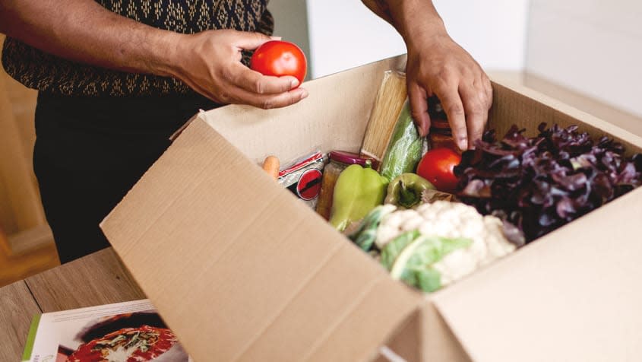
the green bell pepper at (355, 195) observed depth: 108.6 centimetres
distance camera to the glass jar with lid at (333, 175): 117.3 centimetres
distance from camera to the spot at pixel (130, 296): 112.4 centimetres
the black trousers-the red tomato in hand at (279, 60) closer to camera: the red tomato in hand
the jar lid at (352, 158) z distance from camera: 116.9 centimetres
